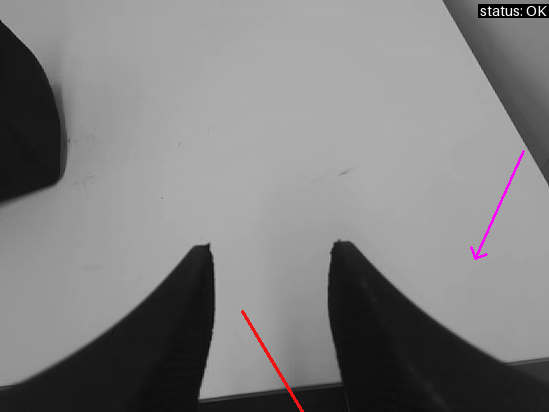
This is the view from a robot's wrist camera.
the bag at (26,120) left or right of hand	Left
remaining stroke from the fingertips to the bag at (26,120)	258 mm
